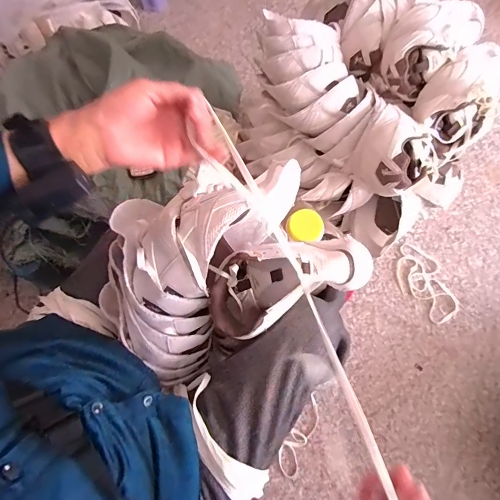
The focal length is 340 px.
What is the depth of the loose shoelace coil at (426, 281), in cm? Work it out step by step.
Edge pixels: (398, 250), (460, 309)
Physical span ≈ 23.7 cm
Apparent span = √((460 − 398)² + (309 − 250)²) = 86 px
Depth = focal length × physical span ÷ apparent span = 340 × 23.7 ÷ 86 = 93.7 cm
